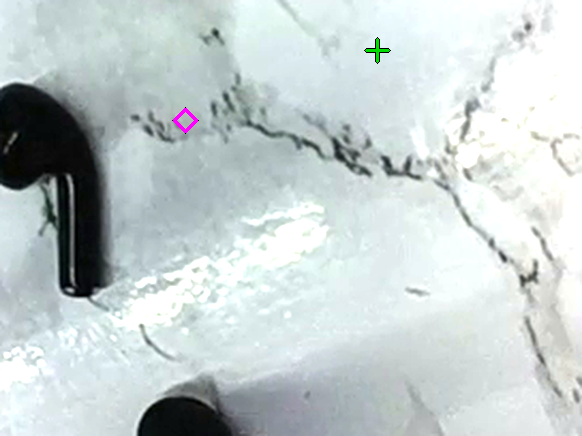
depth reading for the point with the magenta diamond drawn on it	10.6 centimeters
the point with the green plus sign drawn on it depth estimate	10.2 centimeters
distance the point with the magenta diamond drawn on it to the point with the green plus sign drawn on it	3.0 centimeters
